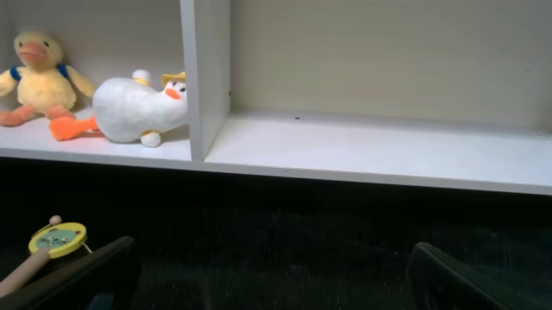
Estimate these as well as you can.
lateral delta fingertips to the yellow plush duck at (47, 96)
Report lengths in centimeters.
Answer: Left: 31.3 centimeters
Relative to my gripper, is the white plush duck at (139, 112) on the left or the right?
Answer: Left
Is the gripper going to be short of the yellow plush duck at (47, 96) even after moving 50 centimeters in the direction it points? Write 1 for yes and 0 for no.
Answer: 0
Give me the depth of the white plush duck at (139, 112). Report lengths in centimeters.
Answer: 31.4 centimeters
